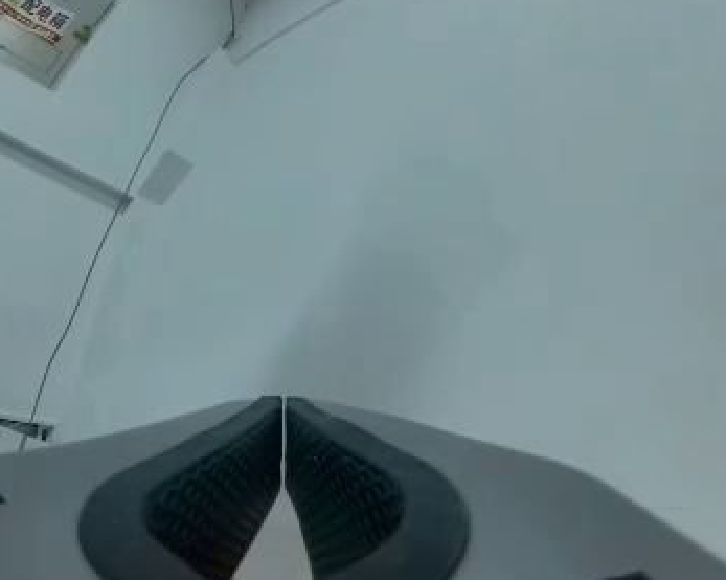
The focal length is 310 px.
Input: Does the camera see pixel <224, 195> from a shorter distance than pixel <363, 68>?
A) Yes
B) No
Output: B) No
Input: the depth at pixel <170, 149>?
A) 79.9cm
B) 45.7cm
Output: A) 79.9cm
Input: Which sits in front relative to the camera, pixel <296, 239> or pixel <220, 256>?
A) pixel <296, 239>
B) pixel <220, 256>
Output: A) pixel <296, 239>
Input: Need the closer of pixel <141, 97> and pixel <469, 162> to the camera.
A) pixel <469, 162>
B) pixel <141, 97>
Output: A) pixel <469, 162>
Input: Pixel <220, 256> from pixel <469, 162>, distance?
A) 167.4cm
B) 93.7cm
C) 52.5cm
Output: C) 52.5cm
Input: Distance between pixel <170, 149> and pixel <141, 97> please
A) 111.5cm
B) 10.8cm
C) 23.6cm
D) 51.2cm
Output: C) 23.6cm
